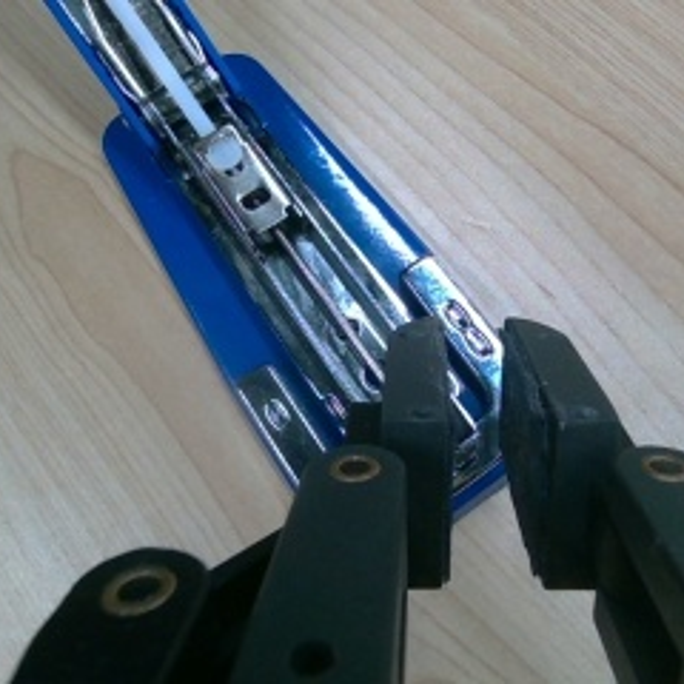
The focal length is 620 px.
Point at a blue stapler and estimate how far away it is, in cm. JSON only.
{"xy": [306, 272], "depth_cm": 14.8}
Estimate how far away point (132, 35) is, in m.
0.12
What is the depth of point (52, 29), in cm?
18.6
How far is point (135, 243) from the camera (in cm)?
16.3
